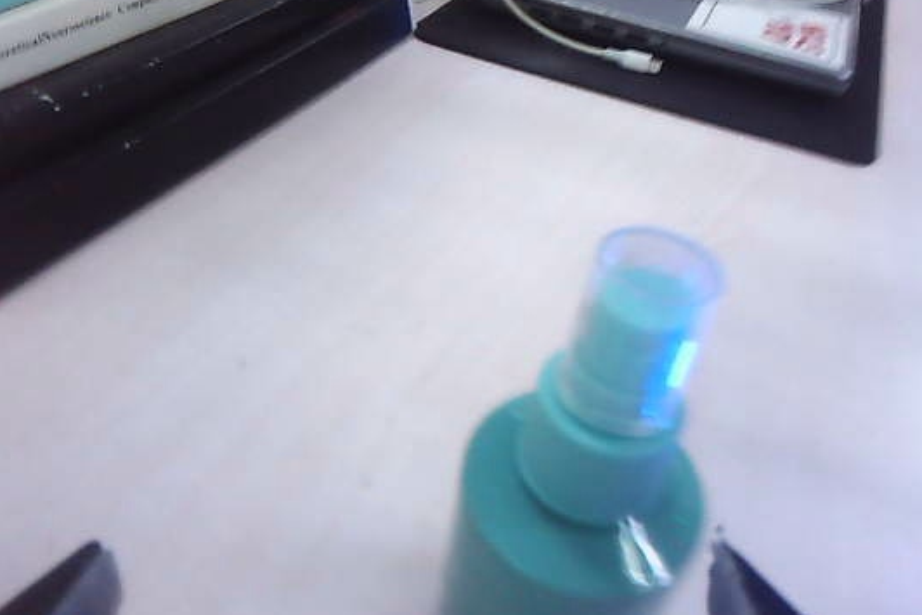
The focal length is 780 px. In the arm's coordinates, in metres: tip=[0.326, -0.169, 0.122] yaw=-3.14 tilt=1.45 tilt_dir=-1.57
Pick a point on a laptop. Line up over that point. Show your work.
Laptop: pixel (777, 42)
Going straight down, the gripper lands: below the picture
Offset right in the picture ≈ 0.170 m
Offset up in the picture ≈ 0.371 m
Picture right, in the arm's axes = (cos(yaw), sin(yaw)) = (cos(-3.14), sin(-3.14)) = (-1.000, -0.002)
Picture up, in the arm's axes = (-sin(yaw), cos(yaw)) = (0.002, -1.000)
Move = offset right × picture right + offset up × picture up = 0.170 × (-1.000, -0.002) + 0.371 × (0.002, -1.000) = (-0.169, -0.371) m
New position = tip + move = (0.326, -0.169) + (-0.169, -0.371) = (0.157, -0.540) m
Length of the move = √((-0.169)² + (-0.371)²) = 0.408 m
Lined up to begin with (within 0.02 m)? 0.408 ≥ 0.02, so no
